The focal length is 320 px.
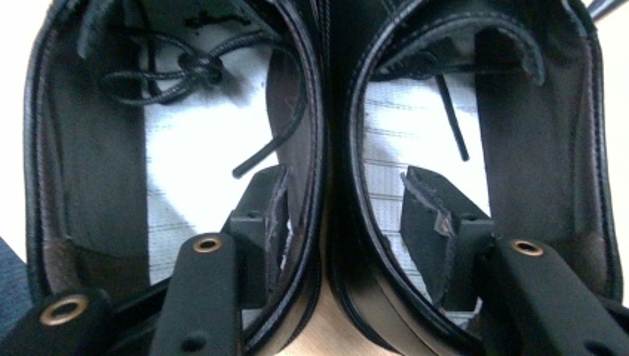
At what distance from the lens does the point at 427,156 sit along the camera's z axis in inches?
7.52

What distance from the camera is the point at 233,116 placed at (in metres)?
0.18

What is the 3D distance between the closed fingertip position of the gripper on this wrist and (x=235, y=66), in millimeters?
117

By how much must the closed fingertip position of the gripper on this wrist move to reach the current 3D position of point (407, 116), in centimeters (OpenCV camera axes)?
(4.7, -4.3, 8.1)

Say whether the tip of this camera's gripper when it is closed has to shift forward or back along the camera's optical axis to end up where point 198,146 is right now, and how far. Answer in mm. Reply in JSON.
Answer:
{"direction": "forward", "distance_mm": 65}

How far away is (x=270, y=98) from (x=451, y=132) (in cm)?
11.0

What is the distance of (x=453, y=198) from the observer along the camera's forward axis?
8.3cm

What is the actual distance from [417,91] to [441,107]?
18 mm

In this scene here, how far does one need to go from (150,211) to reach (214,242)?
115 mm

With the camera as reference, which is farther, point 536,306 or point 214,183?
point 214,183

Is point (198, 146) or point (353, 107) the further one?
point (198, 146)

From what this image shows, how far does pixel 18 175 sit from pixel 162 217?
75mm

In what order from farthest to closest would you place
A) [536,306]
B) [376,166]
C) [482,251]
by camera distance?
[376,166], [482,251], [536,306]

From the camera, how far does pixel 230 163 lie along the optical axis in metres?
0.18

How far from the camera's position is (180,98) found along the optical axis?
181mm

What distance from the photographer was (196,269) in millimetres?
62

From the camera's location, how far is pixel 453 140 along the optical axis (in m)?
0.20

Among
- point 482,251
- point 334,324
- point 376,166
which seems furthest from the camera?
point 376,166

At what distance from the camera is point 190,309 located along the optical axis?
0.05 meters

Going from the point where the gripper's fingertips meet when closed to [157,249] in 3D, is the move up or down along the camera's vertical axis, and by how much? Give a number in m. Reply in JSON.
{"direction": "down", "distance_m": 0.030}

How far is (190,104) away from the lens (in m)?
0.18

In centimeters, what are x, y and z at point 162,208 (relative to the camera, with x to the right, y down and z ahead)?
(-7.9, 1.6, 16.8)

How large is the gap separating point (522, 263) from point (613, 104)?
0.20 metres

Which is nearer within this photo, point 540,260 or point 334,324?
point 540,260

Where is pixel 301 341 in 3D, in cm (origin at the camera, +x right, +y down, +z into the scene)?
(-0.6, 8.0, 15.5)

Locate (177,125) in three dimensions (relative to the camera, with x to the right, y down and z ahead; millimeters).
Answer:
(-76, -29, 178)

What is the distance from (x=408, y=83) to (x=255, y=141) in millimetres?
99
